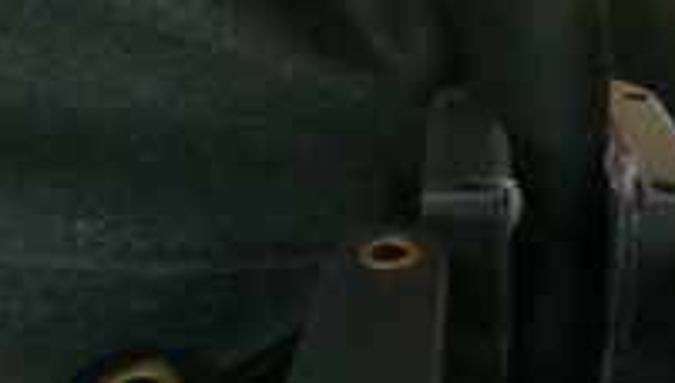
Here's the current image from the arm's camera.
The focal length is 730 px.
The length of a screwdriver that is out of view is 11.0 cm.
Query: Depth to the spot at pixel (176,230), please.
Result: 169 mm
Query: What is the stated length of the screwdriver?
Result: 11.0 cm
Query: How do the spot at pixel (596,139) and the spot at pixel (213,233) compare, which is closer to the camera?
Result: the spot at pixel (596,139)
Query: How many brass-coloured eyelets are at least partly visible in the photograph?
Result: Two
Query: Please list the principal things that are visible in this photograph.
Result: Dark material, straps or tabs, metal eyelets
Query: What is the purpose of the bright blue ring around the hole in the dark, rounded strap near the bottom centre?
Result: The ring is not bright blue but brass-coloured, and it appears to reinforce the hole.
